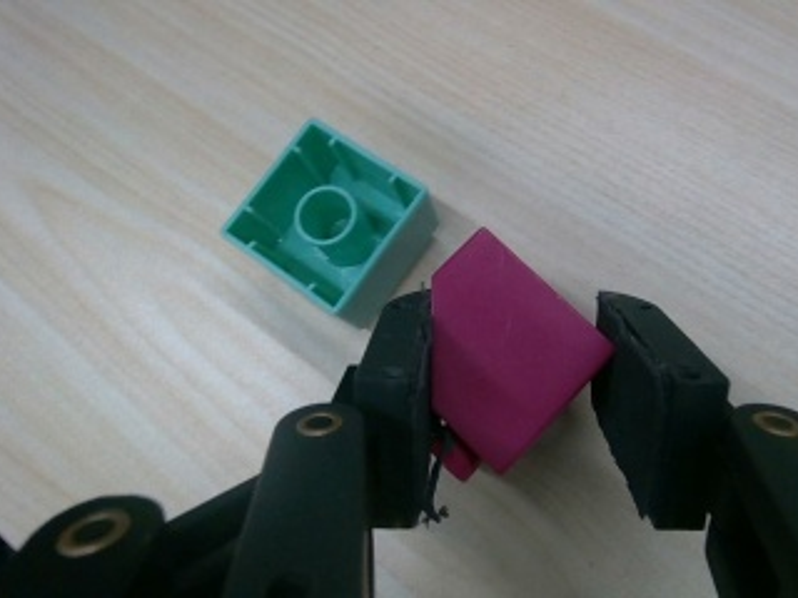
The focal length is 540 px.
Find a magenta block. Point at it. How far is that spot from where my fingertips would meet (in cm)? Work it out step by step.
Where the fingertips would meet: pixel (513, 330), depth ≈ 11.2 cm
Magenta block: pixel (519, 352), depth ≈ 8.9 cm
Ahead = object depth - fingertip depth = 8.9 - 11.2 = -2.3 cm
Right of the fingertips ≈ -0.1 cm
Down from the fingertips ≈ 0.2 cm
Total distance = sqrt(ahead^2 + right^2 + down^2) = sqrt((-2.3)^2 + (-0.1)^2 + 0.2^2) = 2.3 cm
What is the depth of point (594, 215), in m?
0.131
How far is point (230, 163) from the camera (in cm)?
14.2
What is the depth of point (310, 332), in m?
0.130
